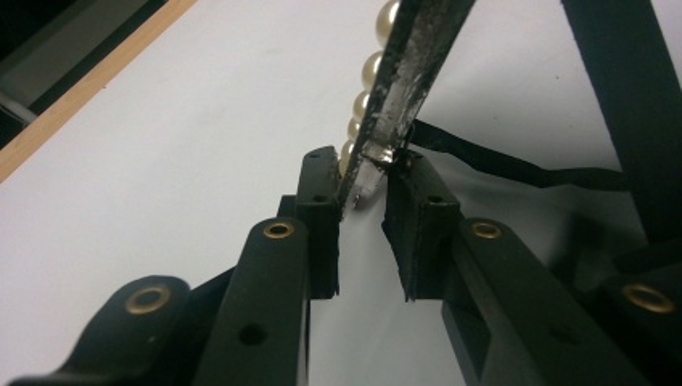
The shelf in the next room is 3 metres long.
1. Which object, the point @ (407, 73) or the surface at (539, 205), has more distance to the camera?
the surface at (539, 205)
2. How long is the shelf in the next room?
The shelf in the next room is 3 metres long.
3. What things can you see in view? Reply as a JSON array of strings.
["black gripper jaws", "dark strip with pearl-like beads", "thin black strap", "wide black strip", "white surface", "wooden edge"]
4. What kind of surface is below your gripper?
A plain white surface
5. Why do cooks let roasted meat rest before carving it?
Resting helps the meat hold on to its juices when it is cut.
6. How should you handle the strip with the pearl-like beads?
Grip it gently by the flat dark part so that the beads aren't squeezed or knocked loose.
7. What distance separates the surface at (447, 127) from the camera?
about 17.3 cm
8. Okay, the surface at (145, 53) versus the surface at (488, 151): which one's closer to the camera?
the surface at (488, 151)
